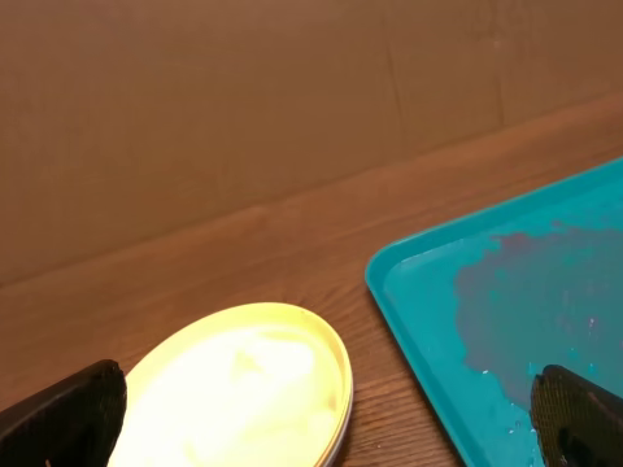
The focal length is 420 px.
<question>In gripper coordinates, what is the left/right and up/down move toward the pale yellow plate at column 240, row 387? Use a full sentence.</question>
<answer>The alignment correction needed for the pale yellow plate at column 240, row 387 in the gripper's frame is 67 mm to the left and 175 mm down.</answer>
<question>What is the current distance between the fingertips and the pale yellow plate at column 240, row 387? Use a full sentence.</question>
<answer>The pale yellow plate at column 240, row 387 lies roughly 252 mm from the fingertips.</answer>
